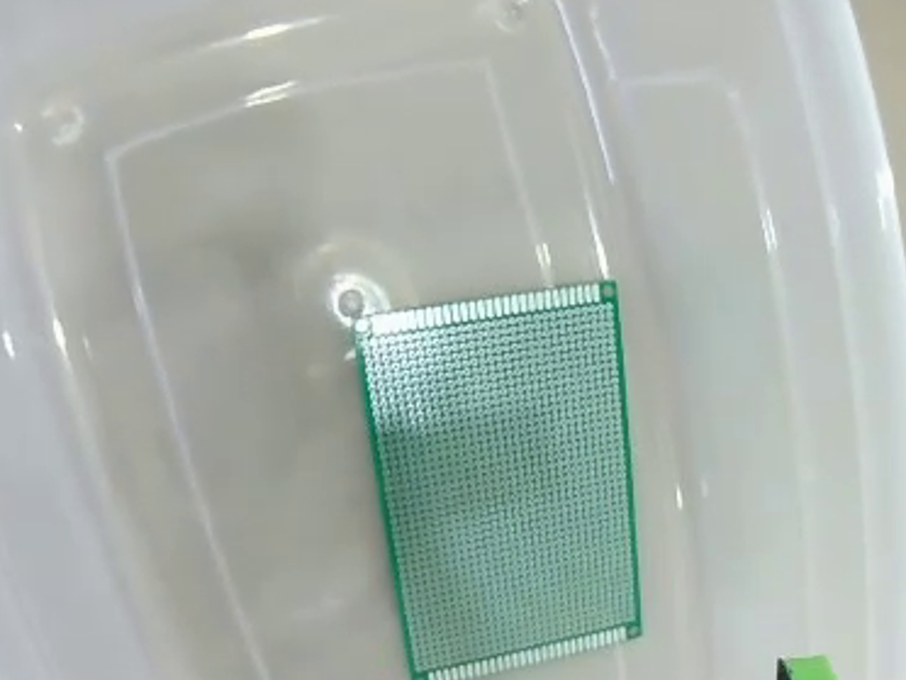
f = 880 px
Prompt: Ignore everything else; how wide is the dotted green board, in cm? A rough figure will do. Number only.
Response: 8

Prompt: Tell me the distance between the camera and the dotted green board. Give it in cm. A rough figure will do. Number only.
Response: 27

